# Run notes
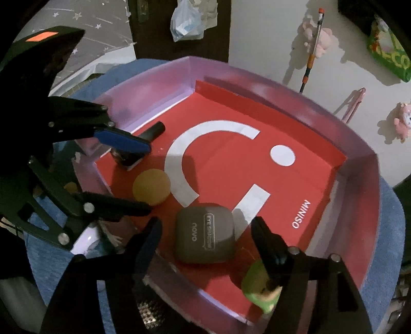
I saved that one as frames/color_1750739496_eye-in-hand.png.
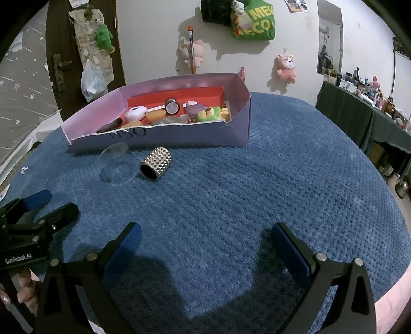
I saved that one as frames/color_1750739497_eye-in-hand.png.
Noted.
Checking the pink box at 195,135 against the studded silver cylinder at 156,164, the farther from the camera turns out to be the pink box.
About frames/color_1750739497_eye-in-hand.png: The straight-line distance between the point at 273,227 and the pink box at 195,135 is 0.133m.
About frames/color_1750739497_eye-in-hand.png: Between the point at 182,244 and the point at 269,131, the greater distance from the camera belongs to the point at 269,131.
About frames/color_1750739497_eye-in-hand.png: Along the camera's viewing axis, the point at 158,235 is 0.117m out.
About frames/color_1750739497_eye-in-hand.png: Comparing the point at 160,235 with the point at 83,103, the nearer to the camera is the point at 160,235.
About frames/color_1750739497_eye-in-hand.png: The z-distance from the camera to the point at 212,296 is 0.081m.
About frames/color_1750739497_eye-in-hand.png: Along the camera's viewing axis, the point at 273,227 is 0.105m out.
